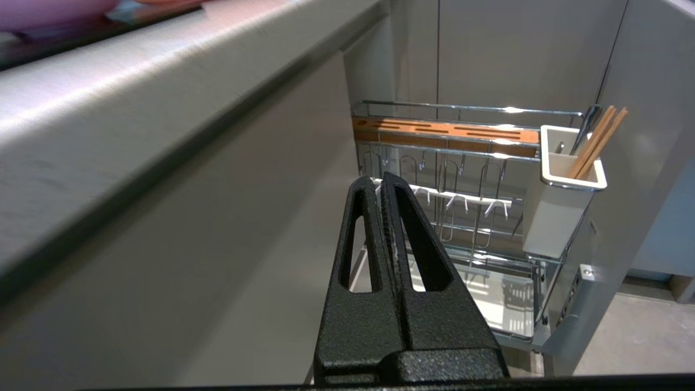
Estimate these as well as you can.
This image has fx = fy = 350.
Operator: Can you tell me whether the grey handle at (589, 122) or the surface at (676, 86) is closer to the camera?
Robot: Should be the surface at (676, 86).
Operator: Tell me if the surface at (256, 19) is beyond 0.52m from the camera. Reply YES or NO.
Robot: NO
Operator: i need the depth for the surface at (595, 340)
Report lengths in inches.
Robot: 34.5in, roughly.
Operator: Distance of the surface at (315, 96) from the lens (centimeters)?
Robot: Depth: 38.6cm.
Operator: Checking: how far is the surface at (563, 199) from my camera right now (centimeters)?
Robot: Close to 49.4cm.
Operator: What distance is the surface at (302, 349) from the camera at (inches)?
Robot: I'd estimate 16.9in.
